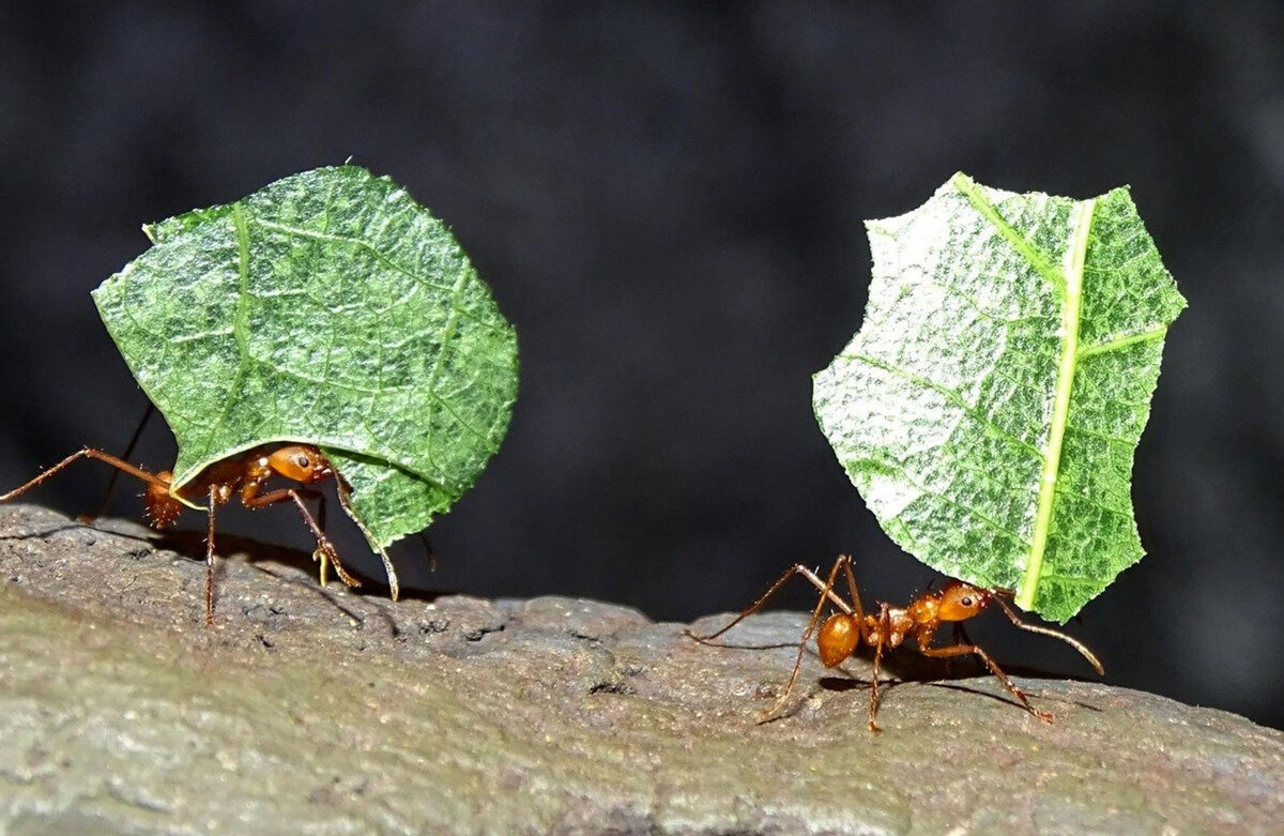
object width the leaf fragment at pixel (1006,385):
1.8 centimeters
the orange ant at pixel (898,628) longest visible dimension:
1.9 centimeters
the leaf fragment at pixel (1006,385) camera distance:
9.5 centimeters
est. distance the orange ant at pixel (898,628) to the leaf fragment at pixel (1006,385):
1.3 centimeters
